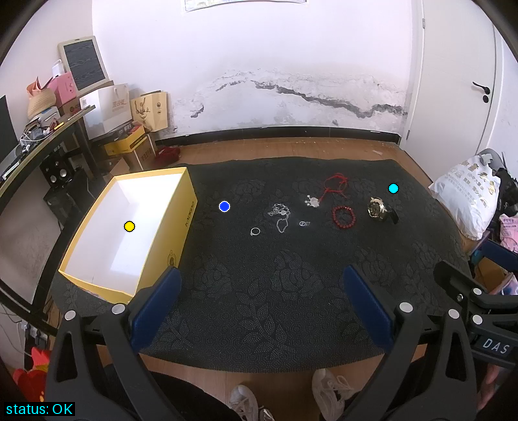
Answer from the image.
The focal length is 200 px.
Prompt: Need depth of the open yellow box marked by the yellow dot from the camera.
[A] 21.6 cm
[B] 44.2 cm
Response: [B]

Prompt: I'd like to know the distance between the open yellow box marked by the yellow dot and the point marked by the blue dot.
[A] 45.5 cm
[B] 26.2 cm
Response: [B]

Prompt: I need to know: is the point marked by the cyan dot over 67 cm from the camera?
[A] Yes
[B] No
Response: [B]

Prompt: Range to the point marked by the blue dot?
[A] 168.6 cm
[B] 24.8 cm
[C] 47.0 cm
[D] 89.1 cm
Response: [C]

